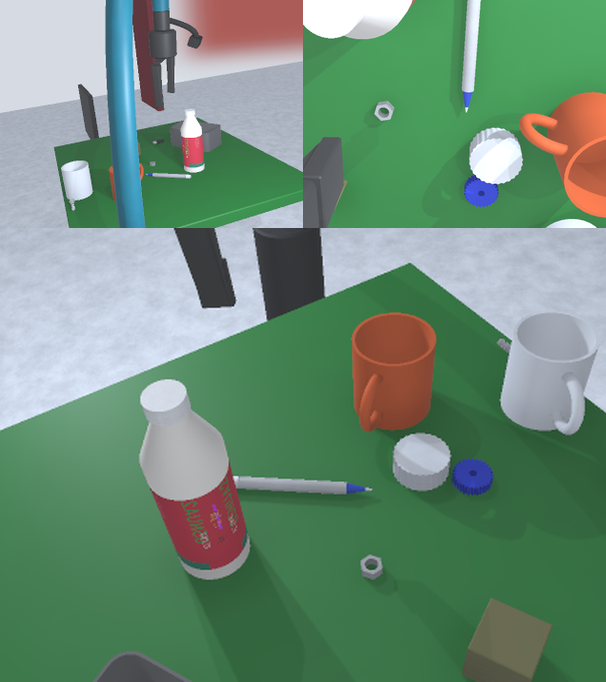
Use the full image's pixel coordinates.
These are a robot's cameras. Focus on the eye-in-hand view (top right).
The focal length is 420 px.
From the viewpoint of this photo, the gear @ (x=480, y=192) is 433mm away.
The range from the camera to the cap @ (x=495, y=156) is 393mm.
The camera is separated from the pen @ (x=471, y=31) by 355mm.
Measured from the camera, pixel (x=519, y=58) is 375mm away.
